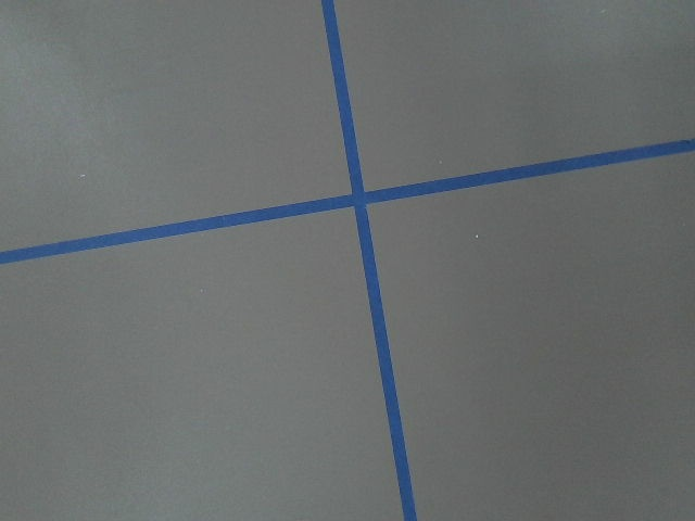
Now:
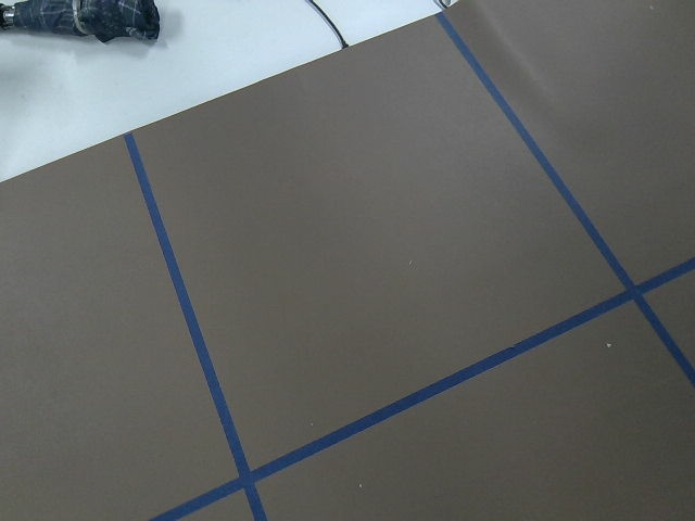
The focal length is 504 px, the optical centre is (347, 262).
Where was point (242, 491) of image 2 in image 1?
[352, 208]
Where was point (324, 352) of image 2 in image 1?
[473, 90]
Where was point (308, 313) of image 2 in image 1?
[466, 41]
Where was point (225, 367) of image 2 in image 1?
[359, 78]
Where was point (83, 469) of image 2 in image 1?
[191, 144]
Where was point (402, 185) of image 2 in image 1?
out of view
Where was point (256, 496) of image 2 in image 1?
[365, 216]
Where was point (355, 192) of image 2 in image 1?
out of view
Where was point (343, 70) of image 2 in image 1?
out of view
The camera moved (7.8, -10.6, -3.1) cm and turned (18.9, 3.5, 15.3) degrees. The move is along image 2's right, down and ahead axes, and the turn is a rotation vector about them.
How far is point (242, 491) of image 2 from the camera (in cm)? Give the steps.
Same point in image 1: (352, 208)
Lens distortion: small
Without the rotation = (352, 208) rotated by (-18.9, -3.5, -15.3) degrees = (329, 379)
Disparity in y = 379 - 491 = -112 px
Pixels from centre = 379 - 262 = 117 px
Depth = (focal length * move down - pixels from centre * move ahead) / disparity = (504 * (-10.6) - 117 * (-3.1)) / (-112) = (-5342.4 - (-362.7)) / (-112) = -4979.7 / (-112) = 44.5 cm
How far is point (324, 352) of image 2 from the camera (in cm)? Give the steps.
Same point in image 1: (473, 90)
Lens distortion: small
Without the rotation = (473, 90) rotated by (-18.9, -3.5, -15.3) degrees = (409, 241)
Disparity in y = 241 - 352 = -111 px
Pixels from centre = 241 - 262 = -21 px
Depth = (focal length * move down - pixels from centre * move ahead) / disparity = (504 * (-10.6) - (-21) * (-3.1)) / (-111) = (-5342.4 - 65.1) / (-111) = -5407.5 / (-111) = 48.7 cm
